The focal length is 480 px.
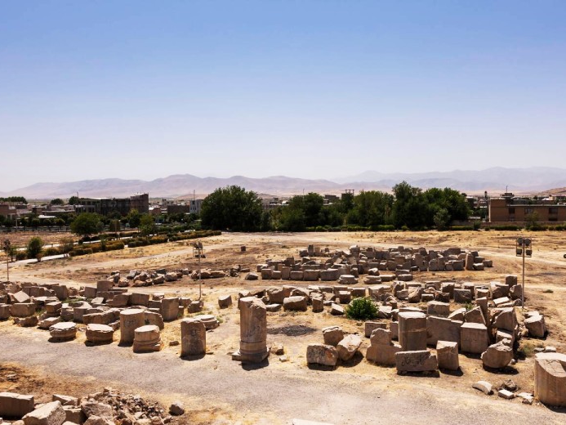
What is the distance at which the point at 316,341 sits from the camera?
1610 cm

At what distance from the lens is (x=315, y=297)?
2058 cm

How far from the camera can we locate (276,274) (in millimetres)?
29894

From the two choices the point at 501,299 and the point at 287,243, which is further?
the point at 287,243

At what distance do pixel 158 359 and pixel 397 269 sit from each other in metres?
20.3

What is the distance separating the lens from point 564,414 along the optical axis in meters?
10.6

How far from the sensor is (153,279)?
3011 cm

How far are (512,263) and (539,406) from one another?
2571cm

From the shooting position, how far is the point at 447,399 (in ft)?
37.2

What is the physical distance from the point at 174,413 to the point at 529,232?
5578cm

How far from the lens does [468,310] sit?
54.7 ft

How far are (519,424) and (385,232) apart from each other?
5315cm

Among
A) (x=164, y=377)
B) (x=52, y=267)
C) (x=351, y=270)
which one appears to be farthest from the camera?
(x=52, y=267)

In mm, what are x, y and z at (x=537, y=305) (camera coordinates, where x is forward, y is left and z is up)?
(21084, -11274, -4118)

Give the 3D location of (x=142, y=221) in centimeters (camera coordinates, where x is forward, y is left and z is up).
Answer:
(6659, 1956, -121)

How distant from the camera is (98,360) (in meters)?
14.9

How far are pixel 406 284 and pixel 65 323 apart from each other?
1633cm

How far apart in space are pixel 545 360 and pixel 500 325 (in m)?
4.49

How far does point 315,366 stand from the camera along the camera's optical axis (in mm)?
13711

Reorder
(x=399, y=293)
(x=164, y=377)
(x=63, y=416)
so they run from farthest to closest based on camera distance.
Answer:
(x=399, y=293)
(x=164, y=377)
(x=63, y=416)

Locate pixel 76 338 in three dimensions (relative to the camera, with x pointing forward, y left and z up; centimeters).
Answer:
(1734, 748, -457)

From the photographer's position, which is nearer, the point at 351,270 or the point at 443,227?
the point at 351,270

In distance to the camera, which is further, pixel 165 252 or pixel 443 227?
pixel 443 227
